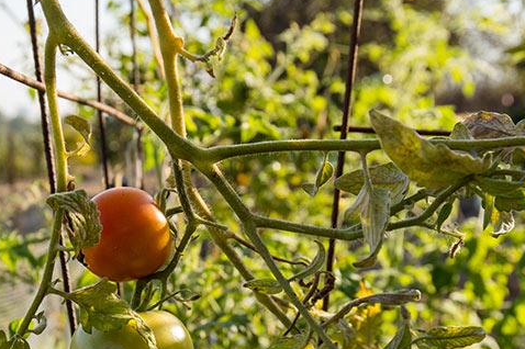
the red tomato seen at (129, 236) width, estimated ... 0.054 meters
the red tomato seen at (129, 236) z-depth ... 0.522 meters
